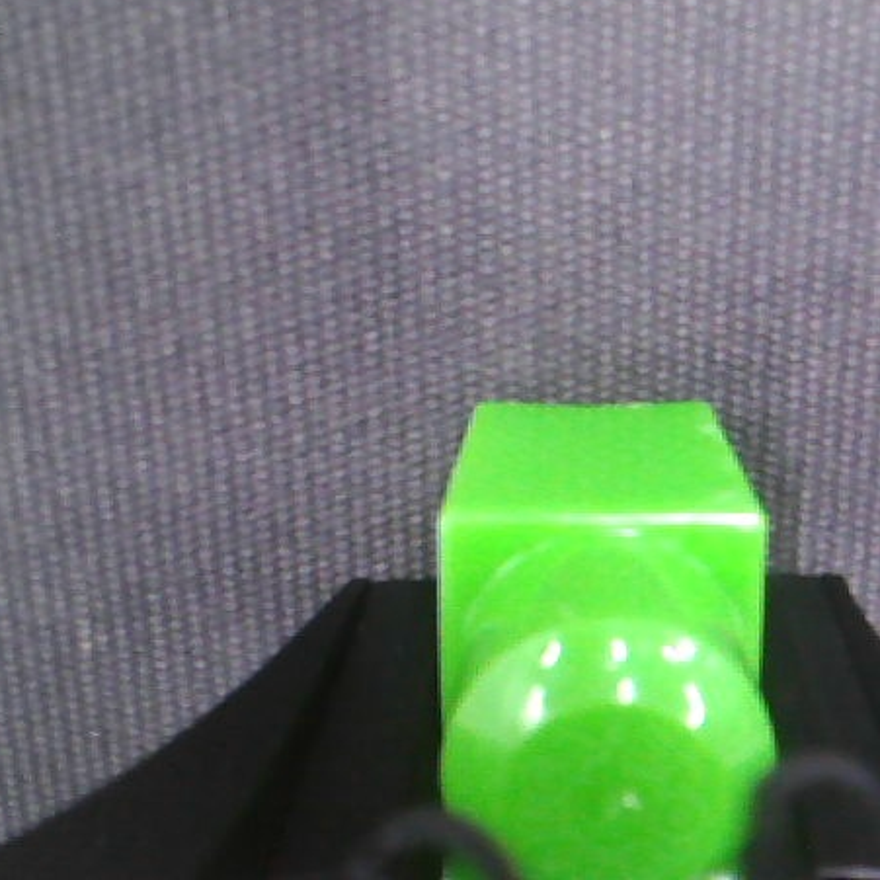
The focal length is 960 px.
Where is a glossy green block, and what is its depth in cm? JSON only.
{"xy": [607, 748], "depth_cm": 7.8}
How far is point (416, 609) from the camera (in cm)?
10.0
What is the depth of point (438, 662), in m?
0.092
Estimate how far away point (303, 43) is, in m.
0.111
